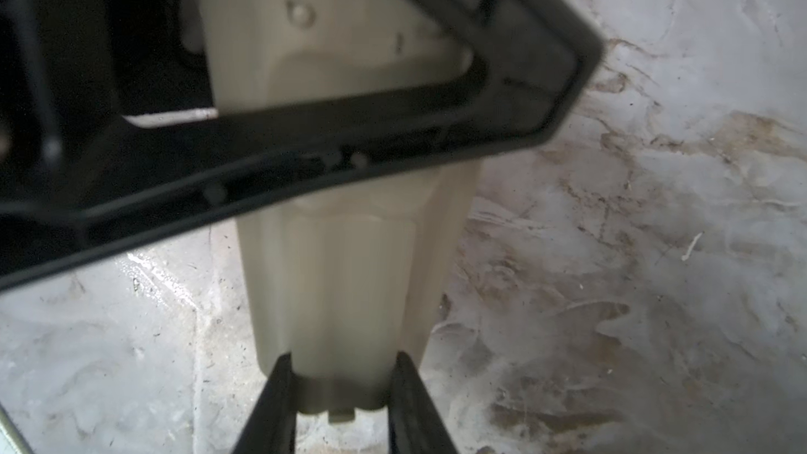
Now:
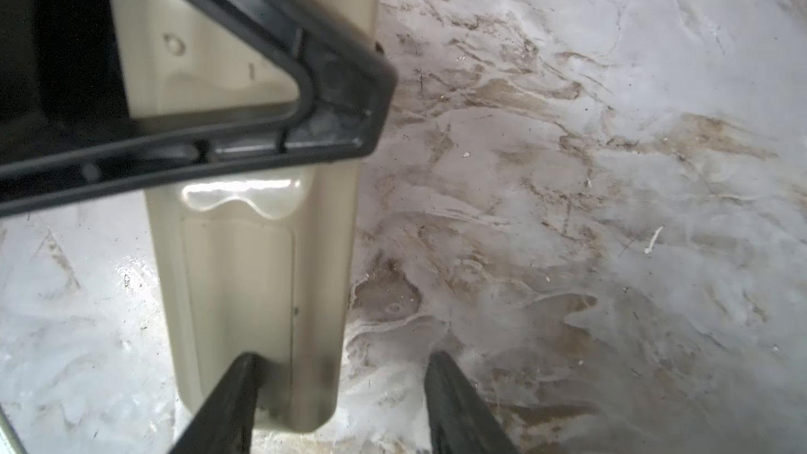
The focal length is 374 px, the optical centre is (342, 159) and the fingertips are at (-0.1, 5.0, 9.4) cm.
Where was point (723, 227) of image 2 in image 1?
[763, 234]
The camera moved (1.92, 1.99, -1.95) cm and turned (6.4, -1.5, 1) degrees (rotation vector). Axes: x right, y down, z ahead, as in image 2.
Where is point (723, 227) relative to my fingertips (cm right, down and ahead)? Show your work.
In image 1: (763, 234)
Lens distortion: small
Corrected for the turn = (763, 234) rotated by (-6.4, 1.5, -1) degrees = (800, 274)
Parallax in x = 800 - 723 = 77 px
Pixels from centre = 800 - 342 = 458 px
Depth = (focal length × move right - pixels from centre × move ahead) / parallax = (374 × 1.92 - 458 × (-1.95)) / 77 = (718.08 - (-893.1)) / 77 = 1611.18 / 77 = 20.9 cm
Right of the camera ≈ 21.4 cm
Down from the camera ≈ 3.5 cm
Offset = (right, down, depth) - fingertips = (21.4, 3.5, 20.9) - (-0.1, 5.0, 9.4) = (21.5, -1.5, 11.5) cm
Between the fingers? no
